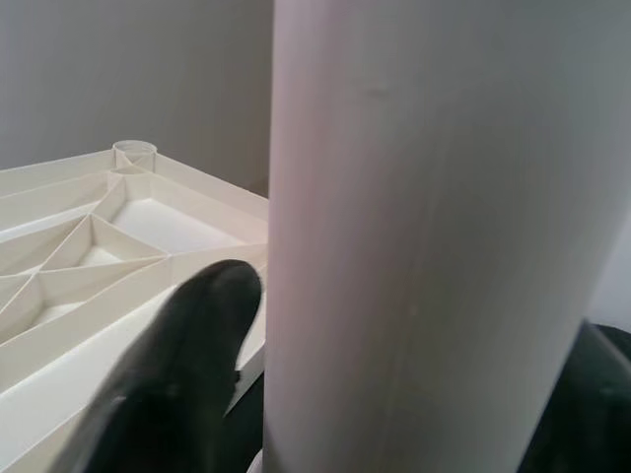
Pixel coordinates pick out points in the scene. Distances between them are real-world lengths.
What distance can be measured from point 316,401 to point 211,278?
35 mm

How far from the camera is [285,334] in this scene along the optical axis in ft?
0.21

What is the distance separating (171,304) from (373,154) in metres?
0.05

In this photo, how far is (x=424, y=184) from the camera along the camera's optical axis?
0.05 metres

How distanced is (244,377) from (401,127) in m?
0.05

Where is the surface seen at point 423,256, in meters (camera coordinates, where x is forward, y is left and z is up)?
(0.052, -0.014, -0.003)

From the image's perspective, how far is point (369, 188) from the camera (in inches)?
1.97

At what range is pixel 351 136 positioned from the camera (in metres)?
0.05

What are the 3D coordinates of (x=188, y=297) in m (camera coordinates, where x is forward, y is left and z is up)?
(0.078, 0.025, -0.013)

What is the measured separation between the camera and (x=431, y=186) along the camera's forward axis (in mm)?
48

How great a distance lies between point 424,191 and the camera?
0.159 ft

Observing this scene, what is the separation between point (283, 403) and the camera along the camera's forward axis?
66 millimetres

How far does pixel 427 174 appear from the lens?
4.8 centimetres

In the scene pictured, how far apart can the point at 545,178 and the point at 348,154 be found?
0.94 inches

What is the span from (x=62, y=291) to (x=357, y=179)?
27.9 centimetres

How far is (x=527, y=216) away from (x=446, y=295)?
0.047 ft

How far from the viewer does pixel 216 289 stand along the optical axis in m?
0.08

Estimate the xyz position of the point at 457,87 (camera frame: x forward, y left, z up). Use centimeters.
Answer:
(4.4, -1.6, 1.6)
